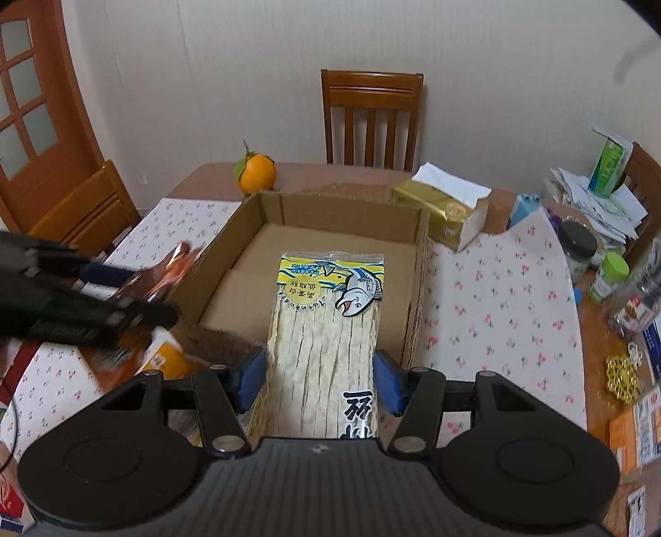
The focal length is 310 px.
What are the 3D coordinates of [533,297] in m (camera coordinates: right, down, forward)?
(0.302, 0.020, 0.363)

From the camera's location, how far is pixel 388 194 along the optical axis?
1.828ft

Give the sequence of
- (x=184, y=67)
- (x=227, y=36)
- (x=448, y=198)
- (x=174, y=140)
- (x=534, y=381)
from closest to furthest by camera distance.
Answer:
(x=534, y=381), (x=448, y=198), (x=227, y=36), (x=184, y=67), (x=174, y=140)

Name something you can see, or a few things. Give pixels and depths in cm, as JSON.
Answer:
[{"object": "fish-strip packet", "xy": [326, 331], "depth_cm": 15.0}, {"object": "cardboard box", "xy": [331, 231], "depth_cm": 46.3}]

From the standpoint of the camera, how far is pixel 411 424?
0.065 metres

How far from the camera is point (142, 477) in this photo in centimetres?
4.1

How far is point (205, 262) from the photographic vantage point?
355 mm

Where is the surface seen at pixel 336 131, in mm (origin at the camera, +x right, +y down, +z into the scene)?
(59, -618, 1148)

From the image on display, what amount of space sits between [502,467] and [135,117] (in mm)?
1996

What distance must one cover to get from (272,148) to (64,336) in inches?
56.05

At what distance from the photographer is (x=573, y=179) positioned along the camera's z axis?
81.7cm

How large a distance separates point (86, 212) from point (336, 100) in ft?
3.117

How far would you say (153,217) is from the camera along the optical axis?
1.849ft

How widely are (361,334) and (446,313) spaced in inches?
9.95

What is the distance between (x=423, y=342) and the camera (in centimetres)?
33.6

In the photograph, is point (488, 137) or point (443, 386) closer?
point (443, 386)

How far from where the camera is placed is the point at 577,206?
70.8 cm

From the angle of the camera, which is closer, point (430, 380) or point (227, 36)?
point (430, 380)
